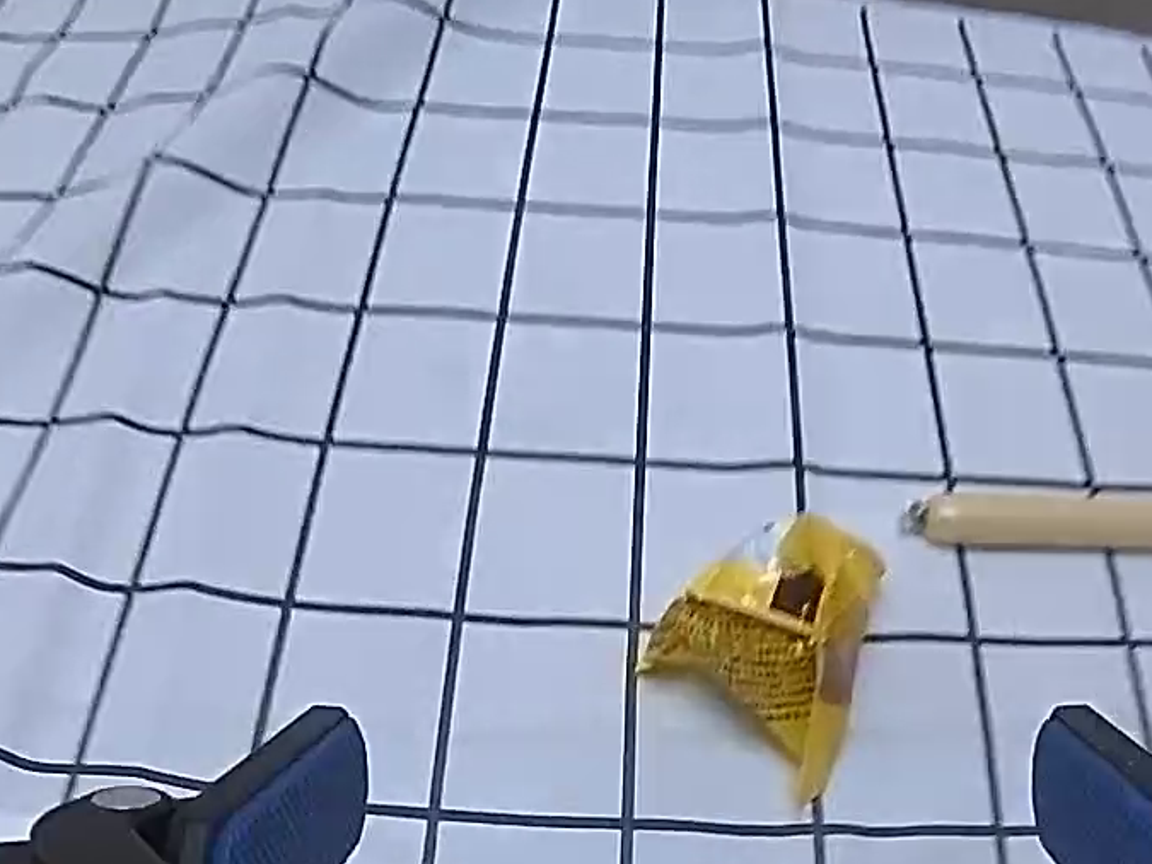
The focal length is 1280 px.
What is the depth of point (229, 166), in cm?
36.6
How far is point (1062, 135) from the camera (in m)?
0.428
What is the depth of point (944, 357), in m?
0.346
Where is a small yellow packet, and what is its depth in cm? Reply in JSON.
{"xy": [767, 620], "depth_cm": 23.7}
